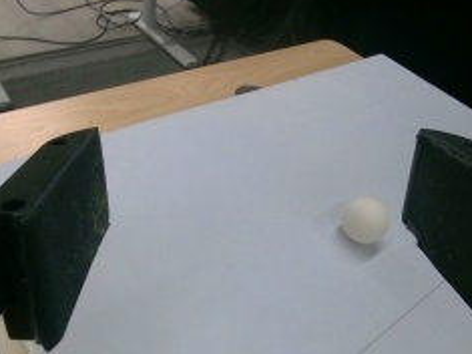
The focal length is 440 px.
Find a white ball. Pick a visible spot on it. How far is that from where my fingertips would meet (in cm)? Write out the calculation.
Where the fingertips would meet: pixel (247, 176), depth ~ 10.8 cm
White ball: pixel (362, 218), depth ~ 36.2 cm
Forward = object depth - fingertip depth = 36.2 - 10.8 = 25.4 cm
Right of the fingertips ~ 10.6 cm
Down from the fingertips ~ 2.4 cm
Total distance = sqrt(forward**2 + right**2 + down**2) = sqrt(25.4**2 + 10.6**2 + 2.4**2) = 27.6 cm
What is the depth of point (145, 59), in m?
1.956
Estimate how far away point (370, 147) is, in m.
0.496
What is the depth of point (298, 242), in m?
0.372
